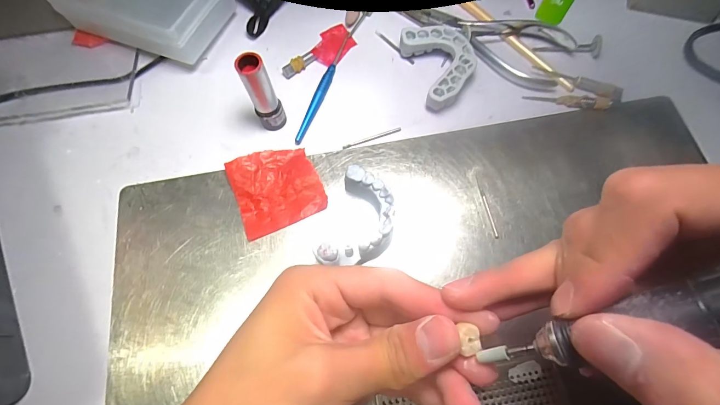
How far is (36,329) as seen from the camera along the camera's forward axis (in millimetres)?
206

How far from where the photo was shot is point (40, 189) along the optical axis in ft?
0.776

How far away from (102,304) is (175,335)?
52mm

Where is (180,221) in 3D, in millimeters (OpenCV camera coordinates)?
(-119, 12, 224)

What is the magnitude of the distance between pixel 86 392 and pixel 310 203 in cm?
16.6

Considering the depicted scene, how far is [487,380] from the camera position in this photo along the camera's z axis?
0.433 feet

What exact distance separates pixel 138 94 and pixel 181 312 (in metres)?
0.172

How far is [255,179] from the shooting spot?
0.229 metres

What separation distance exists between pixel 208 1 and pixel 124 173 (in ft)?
0.453

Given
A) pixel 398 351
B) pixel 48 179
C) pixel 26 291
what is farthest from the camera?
pixel 48 179

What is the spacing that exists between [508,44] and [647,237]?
22.4 centimetres

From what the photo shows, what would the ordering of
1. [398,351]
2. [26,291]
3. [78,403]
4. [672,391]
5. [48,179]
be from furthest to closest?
[48,179]
[26,291]
[78,403]
[398,351]
[672,391]

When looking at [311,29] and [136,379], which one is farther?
[311,29]

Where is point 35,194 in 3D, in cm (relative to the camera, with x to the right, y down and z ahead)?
(-22.6, -0.6, 23.5)

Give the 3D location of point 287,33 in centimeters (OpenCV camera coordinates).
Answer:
(-6.0, -14.0, 28.0)

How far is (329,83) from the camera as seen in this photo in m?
0.256

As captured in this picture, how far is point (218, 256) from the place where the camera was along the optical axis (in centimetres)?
21.6

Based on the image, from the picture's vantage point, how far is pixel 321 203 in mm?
224

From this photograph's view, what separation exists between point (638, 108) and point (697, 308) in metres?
0.213

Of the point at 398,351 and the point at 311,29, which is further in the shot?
the point at 311,29

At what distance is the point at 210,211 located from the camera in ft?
0.743

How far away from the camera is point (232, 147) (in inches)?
9.67

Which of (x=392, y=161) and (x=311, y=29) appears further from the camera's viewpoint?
(x=311, y=29)
